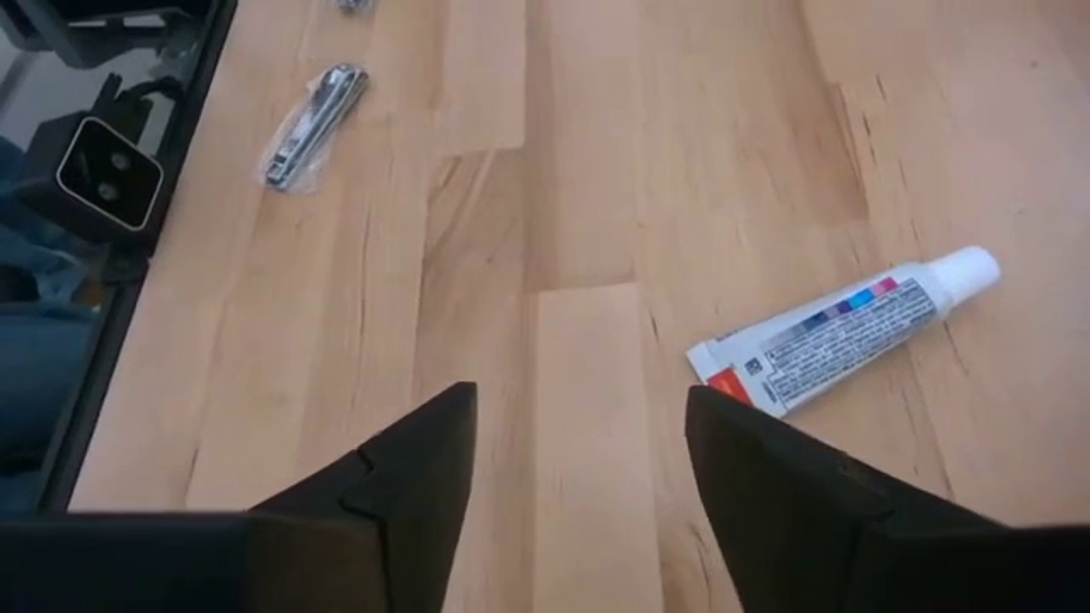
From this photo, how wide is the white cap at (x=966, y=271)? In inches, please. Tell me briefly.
From the image, the width of the white cap at (x=966, y=271) is estimated at 0.6 inches.
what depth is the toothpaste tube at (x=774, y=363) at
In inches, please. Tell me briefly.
The depth of the toothpaste tube at (x=774, y=363) is 7.4 inches.
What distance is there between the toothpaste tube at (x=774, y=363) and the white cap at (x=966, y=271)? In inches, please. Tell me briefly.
From the toothpaste tube at (x=774, y=363) to the white cap at (x=966, y=271) it is 2.7 inches.
